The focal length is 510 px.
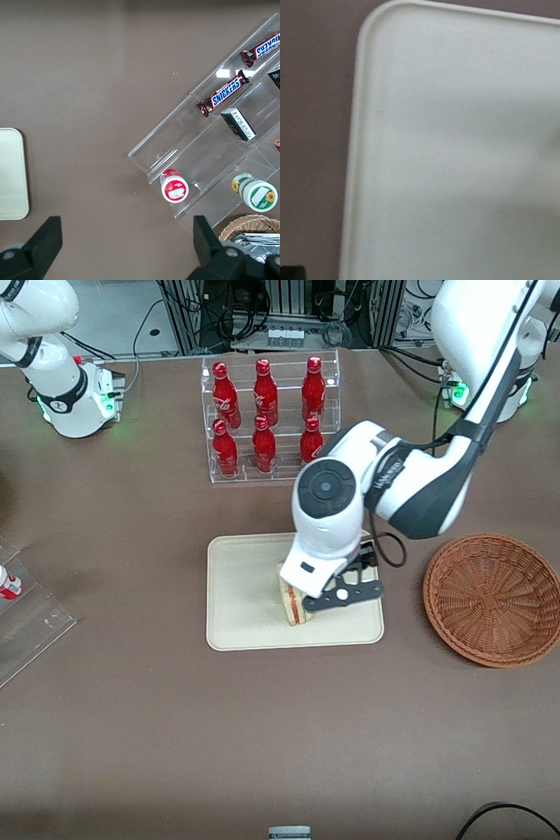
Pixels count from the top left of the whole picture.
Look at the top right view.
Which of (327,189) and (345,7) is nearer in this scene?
(345,7)

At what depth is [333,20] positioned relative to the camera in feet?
1.173

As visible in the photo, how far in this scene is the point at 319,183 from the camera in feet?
1.281

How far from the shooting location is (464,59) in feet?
1.120

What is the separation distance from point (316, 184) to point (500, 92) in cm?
15.2

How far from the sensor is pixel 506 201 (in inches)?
14.14

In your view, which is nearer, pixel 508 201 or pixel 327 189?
pixel 508 201

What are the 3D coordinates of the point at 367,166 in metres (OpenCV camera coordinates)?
(-0.036, 0.018, 0.377)

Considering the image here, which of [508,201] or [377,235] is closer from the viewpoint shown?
[508,201]

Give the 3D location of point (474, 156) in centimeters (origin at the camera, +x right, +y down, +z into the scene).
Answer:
(3.8, 1.2, 35.7)

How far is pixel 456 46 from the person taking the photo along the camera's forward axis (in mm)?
340

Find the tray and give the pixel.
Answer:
[468,156]

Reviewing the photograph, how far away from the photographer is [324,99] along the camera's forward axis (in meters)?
0.373

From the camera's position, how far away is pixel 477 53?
0.338 meters

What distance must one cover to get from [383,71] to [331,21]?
4.9cm

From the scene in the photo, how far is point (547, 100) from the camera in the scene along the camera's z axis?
33.4cm

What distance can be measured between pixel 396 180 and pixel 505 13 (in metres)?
0.141

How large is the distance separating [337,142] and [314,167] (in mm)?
26
